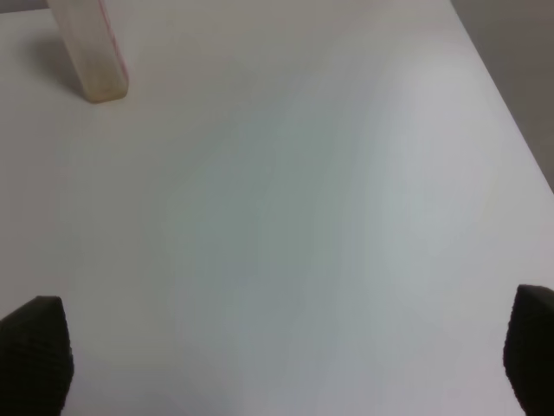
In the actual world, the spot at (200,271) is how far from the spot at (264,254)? 4.9 cm.
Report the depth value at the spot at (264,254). 39.6 cm.
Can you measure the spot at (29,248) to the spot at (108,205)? 6.4 cm.
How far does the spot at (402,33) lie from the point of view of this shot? 58.4 cm.
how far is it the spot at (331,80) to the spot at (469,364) 30.3 cm.
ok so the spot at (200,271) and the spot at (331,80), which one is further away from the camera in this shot The spot at (331,80).
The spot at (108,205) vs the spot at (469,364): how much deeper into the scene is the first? 7.3 cm.
